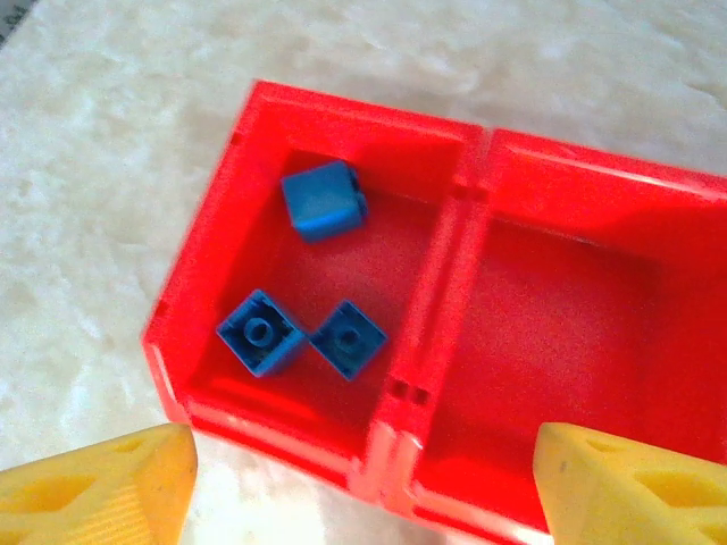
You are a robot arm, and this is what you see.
Q1. How far do I need to slide sideways to line up with the small blue square brick @ (349, 340) (centimetres)?
A1. Maybe 0.8 centimetres left.

Q2. What is the remaining forward travel for the fingers to reach the blue lego @ (324, 198) (centimetres)?
A2. Still 17.9 centimetres.

Q3. Gripper-to-blue lego @ (324, 198) alignment offset, please. Report lengths in centimetres.
A3. Shift it 2.2 centimetres left and 0.3 centimetres up.

Q4. I need the approach-axis distance from the fingertips to the small blue square brick @ (349, 340). Report lengths in centimetres.
A4. Looks like 13.8 centimetres.

